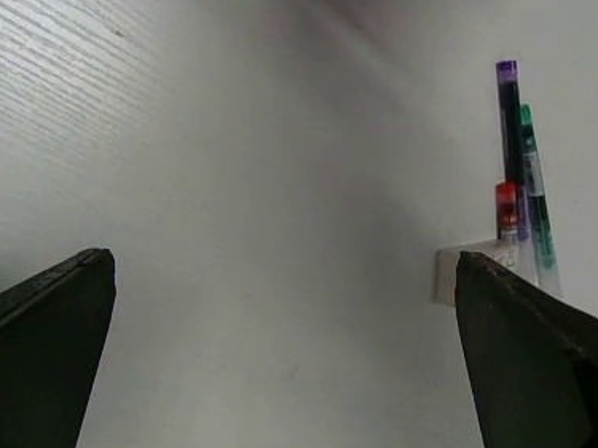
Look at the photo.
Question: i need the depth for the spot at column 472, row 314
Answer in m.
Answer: Maybe 0.14m.

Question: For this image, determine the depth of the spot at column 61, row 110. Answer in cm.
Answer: 22cm or so.

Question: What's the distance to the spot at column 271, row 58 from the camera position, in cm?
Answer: It's about 27cm away.

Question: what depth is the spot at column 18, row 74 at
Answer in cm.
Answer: Roughly 21cm from the viewpoint.

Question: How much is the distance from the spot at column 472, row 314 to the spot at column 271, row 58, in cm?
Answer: Roughly 17cm.

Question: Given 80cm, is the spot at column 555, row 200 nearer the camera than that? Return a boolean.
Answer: true

